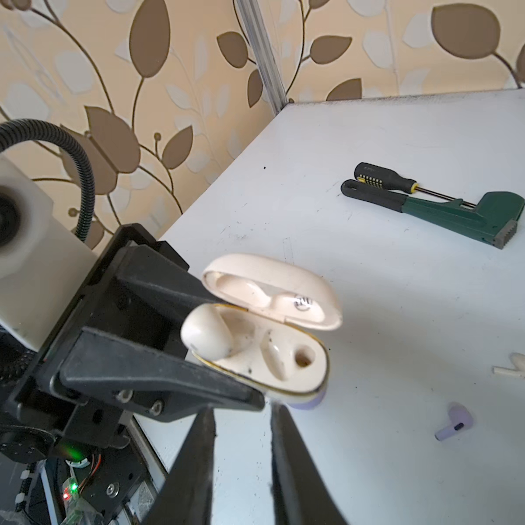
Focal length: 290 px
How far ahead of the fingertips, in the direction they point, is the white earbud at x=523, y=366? 125 millimetres
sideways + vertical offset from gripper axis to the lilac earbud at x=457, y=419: 184 millimetres to the right, 138 millimetres down
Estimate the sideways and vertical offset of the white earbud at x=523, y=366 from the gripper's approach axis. 242 millimetres to the right, 102 millimetres down
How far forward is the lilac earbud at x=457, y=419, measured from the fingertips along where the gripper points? 104 millimetres
